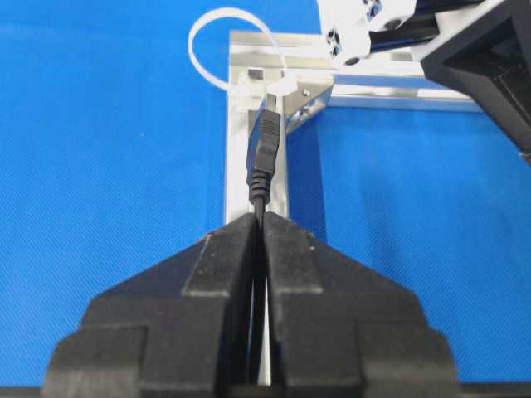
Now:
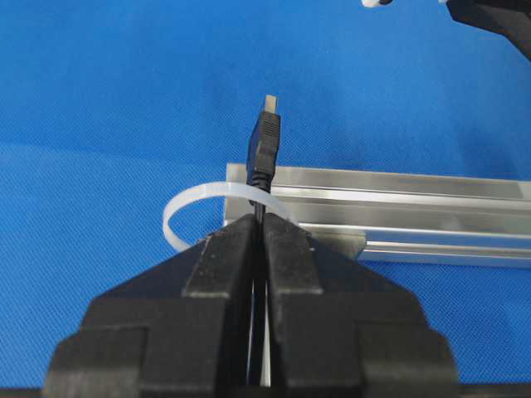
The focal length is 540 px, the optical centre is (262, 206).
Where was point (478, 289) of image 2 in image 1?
[420, 125]
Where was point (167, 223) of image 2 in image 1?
[191, 43]
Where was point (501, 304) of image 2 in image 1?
[437, 135]
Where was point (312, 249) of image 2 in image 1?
on the gripper
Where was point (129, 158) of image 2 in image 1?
[155, 39]
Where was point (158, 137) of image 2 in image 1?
[176, 25]
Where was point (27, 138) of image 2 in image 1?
[77, 26]
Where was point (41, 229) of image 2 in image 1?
[93, 86]
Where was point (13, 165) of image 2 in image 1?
[68, 44]
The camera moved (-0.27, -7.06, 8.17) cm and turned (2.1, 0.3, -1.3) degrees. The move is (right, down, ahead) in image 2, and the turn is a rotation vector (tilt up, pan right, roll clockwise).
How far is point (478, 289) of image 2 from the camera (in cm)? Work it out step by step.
In image 1: (420, 125)
Lens distortion: small
Corrected for the turn = (420, 125) rotated by (-2.1, -0.3, 1.3) degrees = (418, 149)
Parallax in y = 149 - 289 = -140 px
Pixels from centre = 149 - 206 = -57 px
Depth = (focal length * move down - pixels from centre * move ahead) / parallax = (540 * (-7.06) - (-57) * 8.17) / (-140) = (-3812.4 - (-465.69)) / (-140) = -3346.71 / (-140) = 23.9 cm
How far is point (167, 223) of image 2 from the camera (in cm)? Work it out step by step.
In image 1: (191, 43)
Lens distortion: small
Corrected for the turn = (191, 43) rotated by (-2.1, -0.3, 1.3) degrees = (192, 63)
Parallax in y = 63 - 223 = -160 px
Pixels from centre = 63 - 206 = -143 px
Depth = (focal length * move down - pixels from centre * move ahead) / parallax = (540 * (-7.06) - (-143) * 8.17) / (-160) = (-3812.4 - (-1168.31)) / (-160) = -2644.09 / (-160) = 16.5 cm
